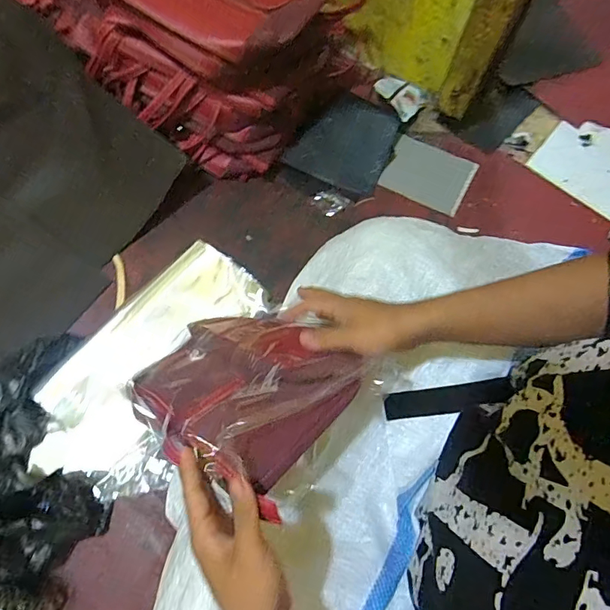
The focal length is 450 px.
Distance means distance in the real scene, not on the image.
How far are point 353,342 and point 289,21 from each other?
1.885 ft

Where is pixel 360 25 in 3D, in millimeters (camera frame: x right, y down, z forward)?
(110, -558, 893)

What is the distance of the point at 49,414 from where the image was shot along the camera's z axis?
69.1 cm

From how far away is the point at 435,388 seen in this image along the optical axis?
1.800 feet

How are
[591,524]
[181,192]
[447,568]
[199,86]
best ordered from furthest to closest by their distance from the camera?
[181,192] > [199,86] > [447,568] > [591,524]

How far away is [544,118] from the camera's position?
96.1 centimetres

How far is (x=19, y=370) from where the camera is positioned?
0.691 meters

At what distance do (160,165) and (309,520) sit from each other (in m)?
0.681

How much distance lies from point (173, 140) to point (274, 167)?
194mm

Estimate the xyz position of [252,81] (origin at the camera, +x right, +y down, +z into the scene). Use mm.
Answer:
(-84, -353, 708)

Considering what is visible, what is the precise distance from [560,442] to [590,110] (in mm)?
1034

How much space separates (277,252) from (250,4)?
1.321 feet

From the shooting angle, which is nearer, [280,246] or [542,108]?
[280,246]

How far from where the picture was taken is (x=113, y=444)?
67.3cm

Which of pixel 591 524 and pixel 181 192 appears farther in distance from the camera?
pixel 181 192

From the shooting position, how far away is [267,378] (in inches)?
16.92

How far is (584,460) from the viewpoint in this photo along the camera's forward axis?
9.97 inches

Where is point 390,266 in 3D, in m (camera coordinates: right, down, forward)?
(0.111, -0.050, 0.581)

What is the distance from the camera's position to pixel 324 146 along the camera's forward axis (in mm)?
861

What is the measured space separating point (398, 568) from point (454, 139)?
0.807 metres

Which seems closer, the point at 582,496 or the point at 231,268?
the point at 582,496

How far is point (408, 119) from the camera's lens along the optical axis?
36.11 inches

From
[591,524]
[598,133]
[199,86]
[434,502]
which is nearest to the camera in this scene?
[591,524]
